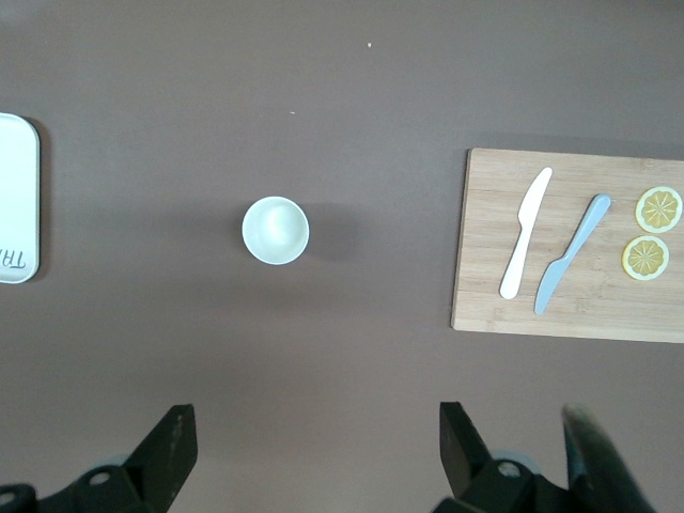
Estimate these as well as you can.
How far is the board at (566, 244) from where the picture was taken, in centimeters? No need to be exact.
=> 53 cm.
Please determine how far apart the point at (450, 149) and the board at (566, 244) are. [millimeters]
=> The distance is about 195 mm.
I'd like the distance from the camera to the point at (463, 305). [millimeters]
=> Depth: 546 mm.
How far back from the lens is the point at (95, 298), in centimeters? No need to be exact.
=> Estimated at 56 cm.
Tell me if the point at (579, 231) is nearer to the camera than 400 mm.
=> no
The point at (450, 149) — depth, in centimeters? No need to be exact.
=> It's 53 cm away.
